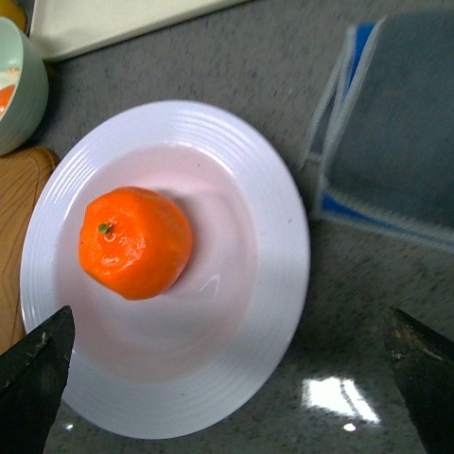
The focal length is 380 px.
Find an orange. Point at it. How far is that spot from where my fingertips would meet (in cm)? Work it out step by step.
Where the fingertips would meet: pixel (219, 316), depth ~ 10.0 cm
Orange: pixel (135, 232), depth ~ 22.1 cm
Ahead = object depth - fingertip depth = 22.1 - 10.0 = 12.1 cm
Right of the fingertips ~ -3.9 cm
Down from the fingertips ~ -2.2 cm
Total distance = sqrt(ahead**2 + right**2 + down**2) = sqrt(12.1**2 + (-3.9)**2 + (-2.2)**2) = 12.9 cm
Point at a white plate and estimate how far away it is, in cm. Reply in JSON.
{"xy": [165, 364], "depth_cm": 23.7}
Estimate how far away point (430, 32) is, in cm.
20.5
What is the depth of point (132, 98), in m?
0.329
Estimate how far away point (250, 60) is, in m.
0.282
